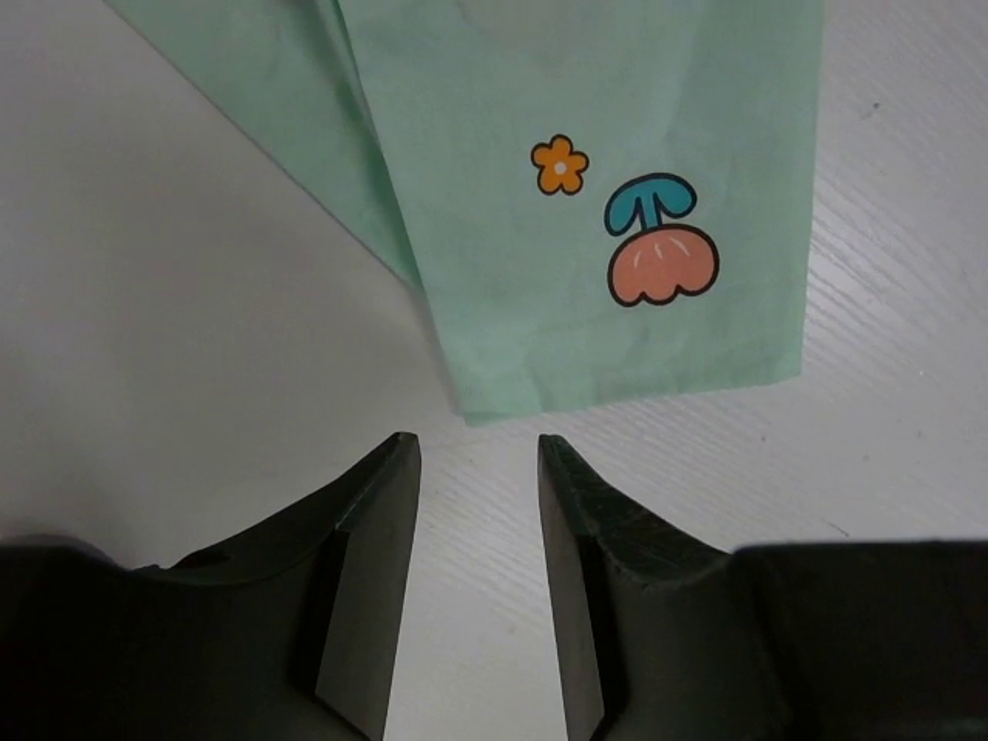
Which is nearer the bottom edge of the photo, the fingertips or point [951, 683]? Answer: point [951, 683]
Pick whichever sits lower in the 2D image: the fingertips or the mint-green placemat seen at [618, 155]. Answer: the fingertips
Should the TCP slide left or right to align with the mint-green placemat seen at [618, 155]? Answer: right
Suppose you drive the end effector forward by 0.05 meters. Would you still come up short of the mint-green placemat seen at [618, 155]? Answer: yep
